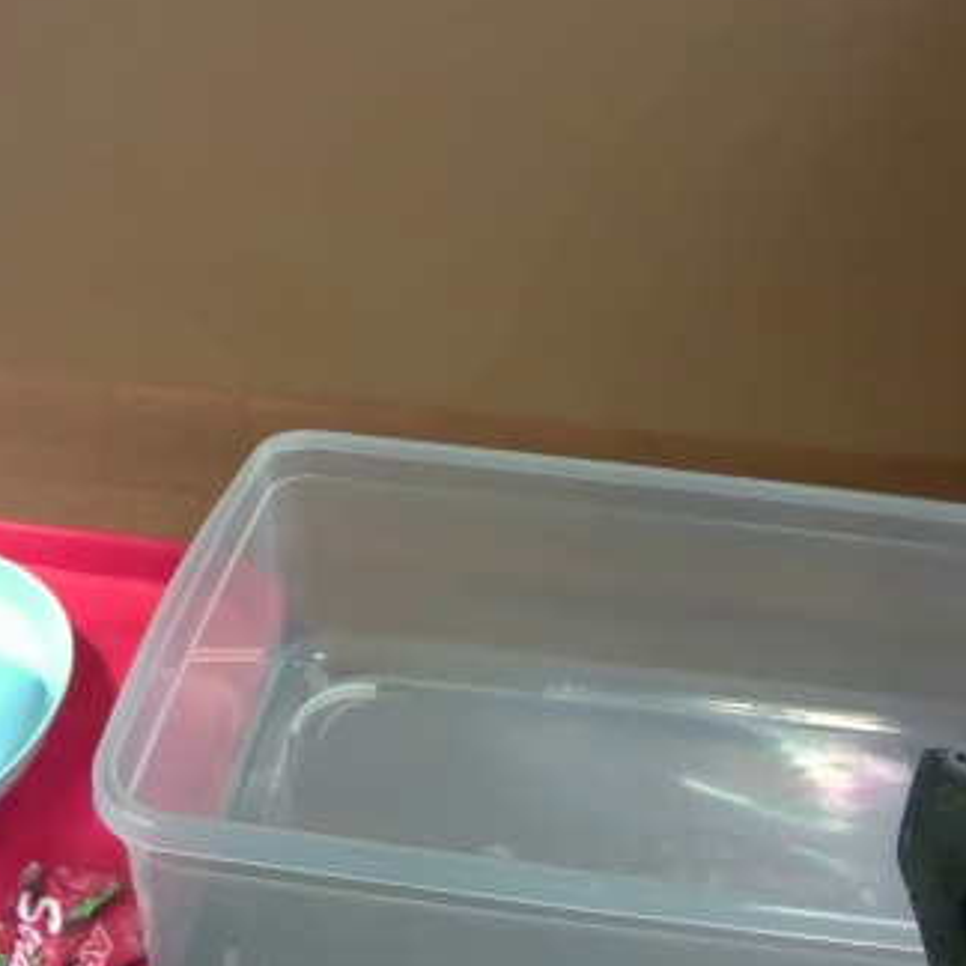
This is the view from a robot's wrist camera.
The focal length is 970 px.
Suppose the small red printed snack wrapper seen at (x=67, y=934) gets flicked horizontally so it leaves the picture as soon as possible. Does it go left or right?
left
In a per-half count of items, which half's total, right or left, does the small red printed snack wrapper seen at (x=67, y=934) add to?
left
